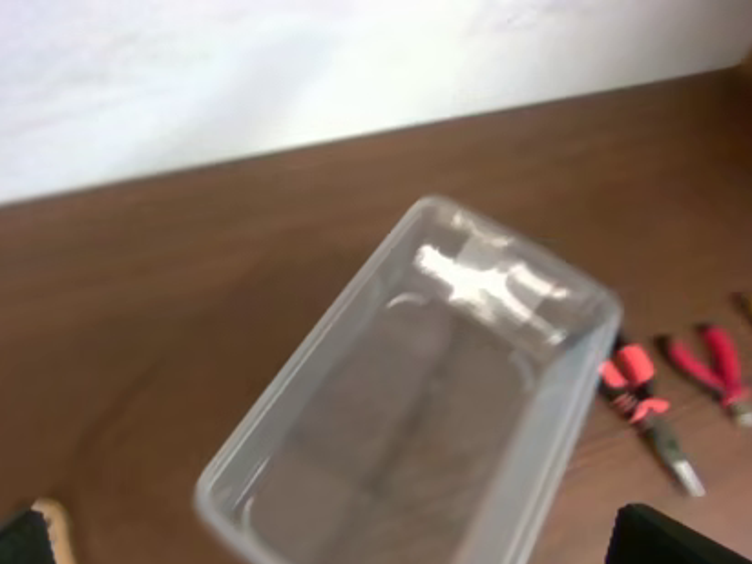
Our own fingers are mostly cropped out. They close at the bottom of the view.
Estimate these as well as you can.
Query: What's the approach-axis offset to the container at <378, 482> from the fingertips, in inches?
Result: Something like 11.5 inches.
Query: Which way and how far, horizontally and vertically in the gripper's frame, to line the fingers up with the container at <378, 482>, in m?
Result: You'd move 0.035 meters to the right and 0.238 meters down.
